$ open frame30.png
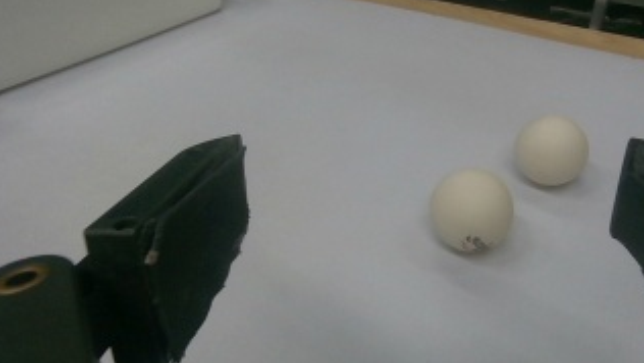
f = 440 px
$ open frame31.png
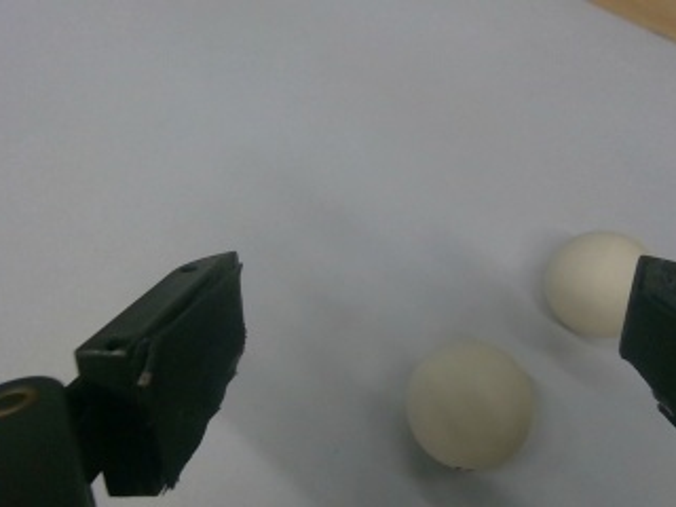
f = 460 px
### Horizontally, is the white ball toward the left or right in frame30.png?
Right.

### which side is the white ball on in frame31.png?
Right.

